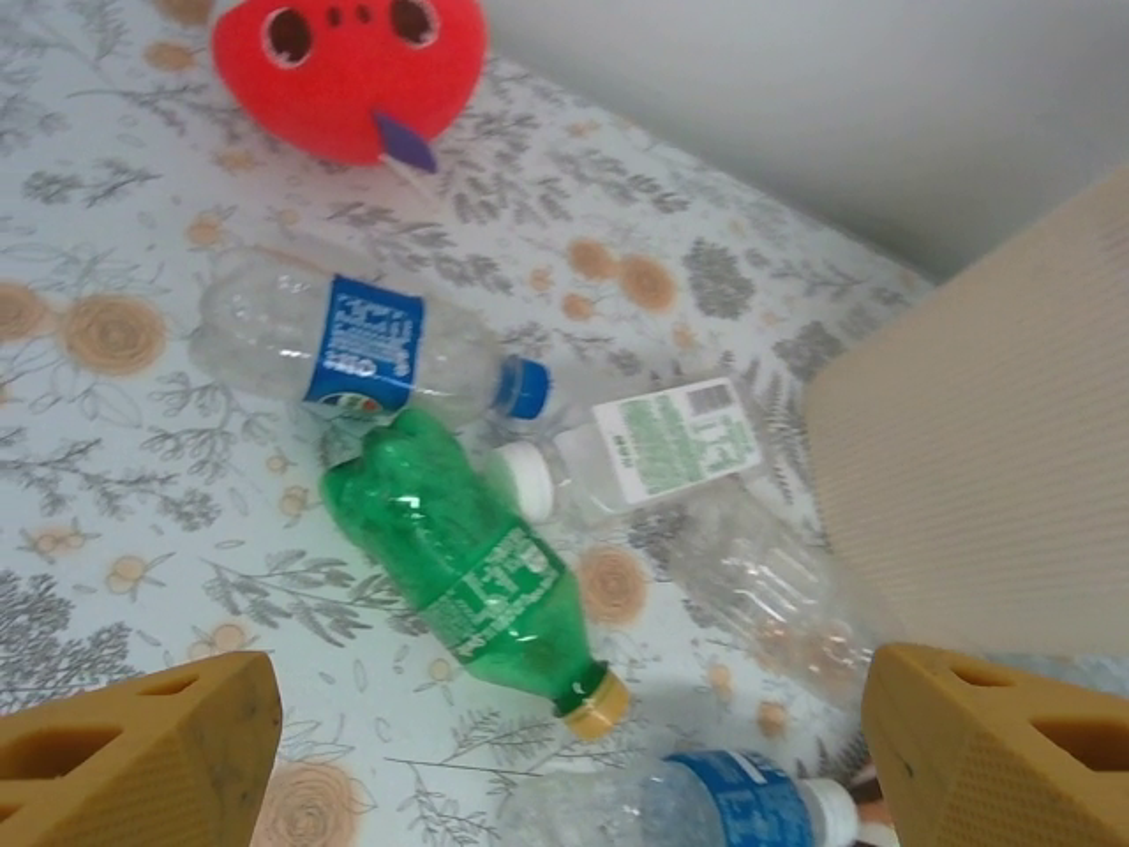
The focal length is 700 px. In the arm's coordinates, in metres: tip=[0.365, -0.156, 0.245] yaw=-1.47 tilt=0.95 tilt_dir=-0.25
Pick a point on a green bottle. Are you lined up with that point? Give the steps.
Green bottle: at (491, 590)
Going straight down, the gripper lands at: (333, 721)
Error right in the image ≈ 0.047 m
Error up in the image ≈ 0.047 m
Image right, in the arm's axes = (cos(yaw), sin(yaw)) = (cos(-1.47), sin(-1.47)) = (0.101, -0.995)
Image up, in the arm's axes = (-sin(yaw), cos(yaw)) = (0.995, 0.101)
Move = error right × image right + error up × image up = 0.047 × (0.101, -0.995) + 0.047 × (0.995, 0.101) = (0.052, -0.042) m
New position = tip + move = (0.365, -0.156) + (0.052, -0.042) = (0.417, -0.198) m
Length of the move = √(0.052² + (-0.042)²) = 0.067 m
Lined up (within 0.02 m)? 0.067 ≥ 0.02, so no
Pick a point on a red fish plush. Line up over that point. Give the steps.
Red fish plush: at (358, 83)
Going straight down, the gripper lands at: (333, 721)
Error right in the image ≈ -0.031 m, ignoring height (the point only appears right of the landing spot because of the viewpoint)
Error up in the image ≈ 0.267 m
Image right, in the arm's axes = (cos(yaw), sin(yaw)) = (cos(-1.47), sin(-1.47)) = (0.101, -0.995)
Image up, in the arm's axes = (-sin(yaw), cos(yaw)) = (0.995, 0.101)
Move = error right × image right + error up × image up = -0.031 × (0.101, -0.995) + 0.267 × (0.995, 0.101) = (0.263, 0.058) m
New position = tip + move = (0.365, -0.156) + (0.263, 0.058) = (0.628, -0.098) m
Length of the move = √(0.263² + 0.058²) = 0.269 m
Already lined up (within 0.02 m)? 0.269 ≥ 0.02, so no
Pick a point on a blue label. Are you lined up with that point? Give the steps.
Blue label: at (374, 325)
Going straight down, the gripper lands at: (333, 721)
Error right in the image ≈ -0.009 m, ignoring height (the point only appears right of the landing spot because of the viewpoint)
Error up in the image ≈ 0.154 m
Image right, in the arm's axes = (cos(yaw), sin(yaw)) = (cos(-1.47), sin(-1.47)) = (0.101, -0.995)
Image up, in the arm's axes = (-sin(yaw), cos(yaw)) = (0.995, 0.101)
Move = error right × image right + error up × image up = -0.009 × (0.101, -0.995) + 0.154 × (0.995, 0.101) = (0.152, 0.025) m
New position = tip + move = (0.365, -0.156) + (0.152, 0.025) = (0.517, -0.131) m
Length of the move = √(0.152² + 0.025²) = 0.154 m
Lined up (within 0.02 m)? 0.154 ≥ 0.02, so no
